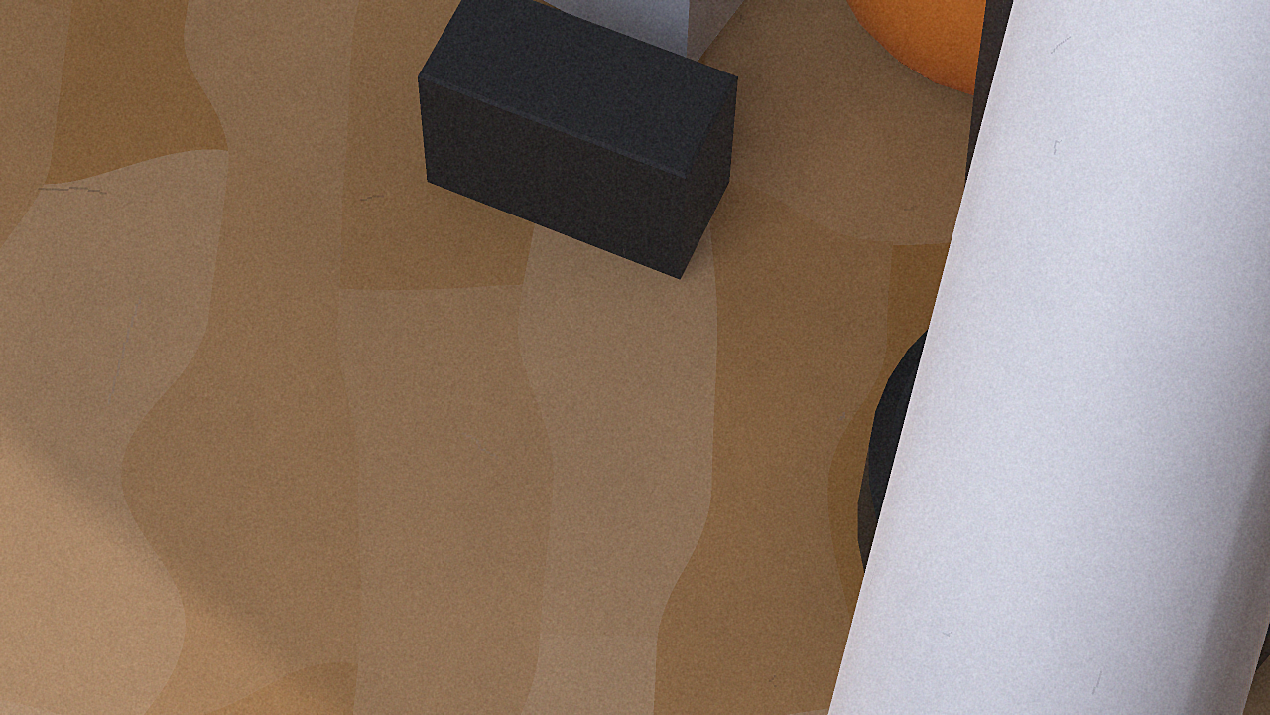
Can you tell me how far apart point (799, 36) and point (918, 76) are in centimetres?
2.9

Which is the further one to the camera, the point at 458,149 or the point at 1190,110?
the point at 458,149

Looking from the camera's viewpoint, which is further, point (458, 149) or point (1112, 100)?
point (458, 149)

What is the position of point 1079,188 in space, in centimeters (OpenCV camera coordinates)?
(5.5, -2.1, 35.8)

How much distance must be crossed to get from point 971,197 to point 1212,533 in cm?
5.4

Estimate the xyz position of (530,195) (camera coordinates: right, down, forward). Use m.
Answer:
(-0.023, -0.035, 0.625)

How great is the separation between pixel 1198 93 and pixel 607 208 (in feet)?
0.902

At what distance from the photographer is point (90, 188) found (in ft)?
2.093

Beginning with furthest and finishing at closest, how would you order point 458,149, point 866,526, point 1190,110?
point 458,149
point 866,526
point 1190,110

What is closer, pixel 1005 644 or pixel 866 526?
pixel 1005 644

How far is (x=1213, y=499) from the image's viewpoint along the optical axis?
363 millimetres

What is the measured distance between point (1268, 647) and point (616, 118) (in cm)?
17.0

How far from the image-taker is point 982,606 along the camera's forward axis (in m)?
0.369

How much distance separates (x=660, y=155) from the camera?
0.593 metres

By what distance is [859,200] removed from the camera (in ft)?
2.098

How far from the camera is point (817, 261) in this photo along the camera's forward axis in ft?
2.073

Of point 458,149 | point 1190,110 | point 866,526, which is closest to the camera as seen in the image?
point 1190,110

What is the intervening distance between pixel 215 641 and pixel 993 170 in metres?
0.266

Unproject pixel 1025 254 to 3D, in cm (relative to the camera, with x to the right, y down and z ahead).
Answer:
(4.9, -1.3, 36.4)

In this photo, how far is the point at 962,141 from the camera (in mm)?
647

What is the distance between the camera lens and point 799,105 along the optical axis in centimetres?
65.1

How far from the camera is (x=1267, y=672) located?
0.587 meters

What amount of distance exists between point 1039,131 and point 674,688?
9.61 inches
